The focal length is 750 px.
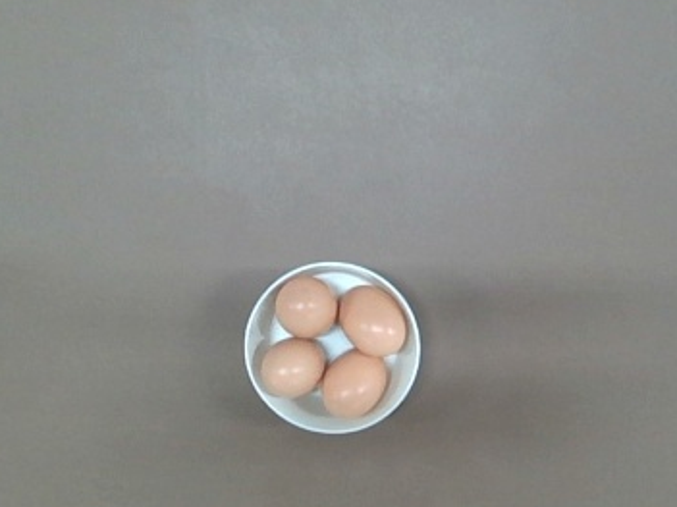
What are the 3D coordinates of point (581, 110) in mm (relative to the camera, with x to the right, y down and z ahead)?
(172, -100, 523)

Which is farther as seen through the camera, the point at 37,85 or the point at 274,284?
the point at 37,85

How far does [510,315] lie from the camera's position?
0.54m

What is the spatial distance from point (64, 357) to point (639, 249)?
43.1 cm

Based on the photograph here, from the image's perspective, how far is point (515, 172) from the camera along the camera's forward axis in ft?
1.74

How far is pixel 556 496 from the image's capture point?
55.5 cm

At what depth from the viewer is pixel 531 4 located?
1.697 feet

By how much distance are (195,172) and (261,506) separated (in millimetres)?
256

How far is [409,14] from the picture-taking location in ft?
1.71

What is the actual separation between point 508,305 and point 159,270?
0.26m

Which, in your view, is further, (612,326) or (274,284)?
(612,326)

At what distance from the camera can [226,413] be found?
560mm

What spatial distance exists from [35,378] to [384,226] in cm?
28.6

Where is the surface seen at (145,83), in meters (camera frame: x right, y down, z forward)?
(-0.136, -0.119, 0.536)

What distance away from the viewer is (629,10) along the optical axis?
1.687 feet

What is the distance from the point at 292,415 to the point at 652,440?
0.893 feet

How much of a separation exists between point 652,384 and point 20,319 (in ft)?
1.55

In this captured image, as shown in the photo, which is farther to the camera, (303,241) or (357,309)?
(303,241)

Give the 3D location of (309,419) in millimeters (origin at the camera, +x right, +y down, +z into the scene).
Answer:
(-20, 116, 517)

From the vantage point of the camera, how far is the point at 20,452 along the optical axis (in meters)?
0.57

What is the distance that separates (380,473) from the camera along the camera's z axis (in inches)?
22.04
